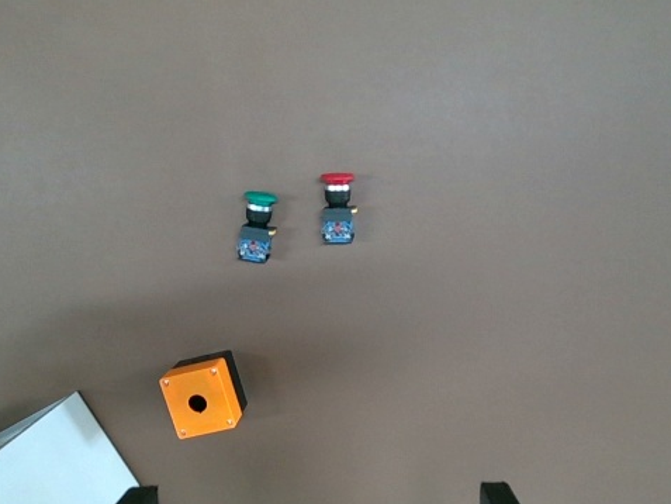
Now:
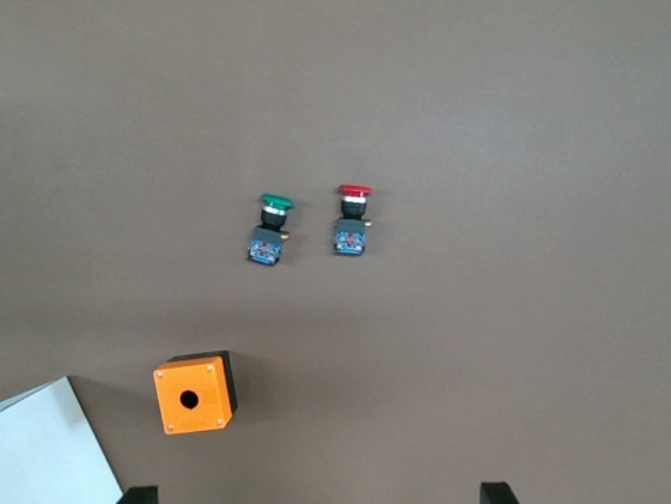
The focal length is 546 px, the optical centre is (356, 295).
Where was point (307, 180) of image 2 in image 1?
[288, 173]
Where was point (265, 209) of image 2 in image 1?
[249, 207]
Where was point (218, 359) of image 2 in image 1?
[221, 361]
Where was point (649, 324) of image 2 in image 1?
[648, 281]
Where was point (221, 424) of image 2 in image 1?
[232, 424]
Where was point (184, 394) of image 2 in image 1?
[193, 399]
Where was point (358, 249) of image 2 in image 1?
[346, 237]
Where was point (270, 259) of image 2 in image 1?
[261, 257]
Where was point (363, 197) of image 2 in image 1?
[346, 185]
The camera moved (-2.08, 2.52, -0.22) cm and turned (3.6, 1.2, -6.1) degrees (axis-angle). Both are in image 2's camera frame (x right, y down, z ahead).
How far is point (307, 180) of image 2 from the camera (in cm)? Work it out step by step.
In image 1: (288, 173)
Lens distortion: small
Without the rotation = (288, 173) rotated by (-3.6, -1.2, 6.1) degrees = (289, 201)
Parallax in y = 201 - 180 = 21 px
Pixels from centre = 201 - 295 = -94 px
Depth = (focal length · move down - pixels from centre · move ahead) / parallax = (546 · 2.52 - (-94) · (-0.22)) / 21 = (1375.92 - 20.68) / 21 = 1355.24 / 21 = 64.5 cm
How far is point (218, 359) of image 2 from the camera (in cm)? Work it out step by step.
In image 1: (221, 361)
Lens distortion: small
Without the rotation = (221, 361) rotated by (-3.6, -1.2, 6.1) degrees = (199, 381)
Parallax in y = 381 - 359 = 22 px
Pixels from centre = 381 - 295 = 86 px
Depth = (focal length · move down - pixels from centre · move ahead) / parallax = (546 · 2.52 - 86 · (-0.22)) / 22 = (1375.92 - (-18.92)) / 22 = 1394.84 / 22 = 63.4 cm
